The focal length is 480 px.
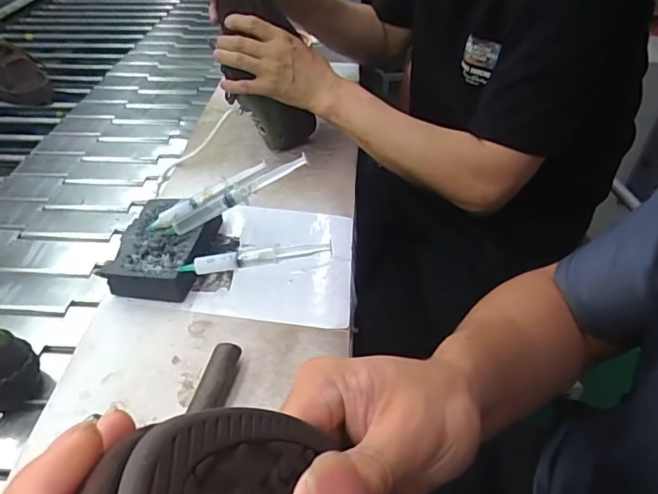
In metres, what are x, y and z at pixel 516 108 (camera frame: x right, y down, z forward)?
(0.224, -0.166, 0.578)

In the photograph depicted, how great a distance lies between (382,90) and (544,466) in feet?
6.87

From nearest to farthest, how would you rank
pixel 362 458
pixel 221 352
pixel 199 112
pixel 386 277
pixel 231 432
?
pixel 231 432 → pixel 362 458 → pixel 221 352 → pixel 386 277 → pixel 199 112

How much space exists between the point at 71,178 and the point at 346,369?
691mm

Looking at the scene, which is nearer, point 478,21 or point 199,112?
point 478,21

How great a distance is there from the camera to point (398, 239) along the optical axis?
79.3 cm

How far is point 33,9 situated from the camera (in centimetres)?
144.3

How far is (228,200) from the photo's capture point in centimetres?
49.9

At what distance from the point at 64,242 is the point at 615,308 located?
2.071ft

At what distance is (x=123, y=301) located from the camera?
48.5 centimetres

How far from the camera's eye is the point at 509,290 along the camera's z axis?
16.45 inches

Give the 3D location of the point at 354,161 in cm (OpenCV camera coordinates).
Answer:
(3.6, -12.0, 68.4)

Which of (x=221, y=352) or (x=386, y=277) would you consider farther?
(x=386, y=277)

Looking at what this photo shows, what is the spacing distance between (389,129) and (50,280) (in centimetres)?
45.6

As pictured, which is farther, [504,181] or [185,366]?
[504,181]

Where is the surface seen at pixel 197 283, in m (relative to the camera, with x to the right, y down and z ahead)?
(-0.136, 0.038, 0.500)

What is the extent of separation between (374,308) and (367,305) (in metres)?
0.01

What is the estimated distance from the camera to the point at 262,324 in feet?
1.53

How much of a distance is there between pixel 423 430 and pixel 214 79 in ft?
3.16

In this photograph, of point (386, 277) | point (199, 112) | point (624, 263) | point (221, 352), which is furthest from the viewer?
point (199, 112)

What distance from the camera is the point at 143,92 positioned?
0.99 meters

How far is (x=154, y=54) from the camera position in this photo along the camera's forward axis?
44.85 inches

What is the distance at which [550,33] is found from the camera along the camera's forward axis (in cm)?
52.6
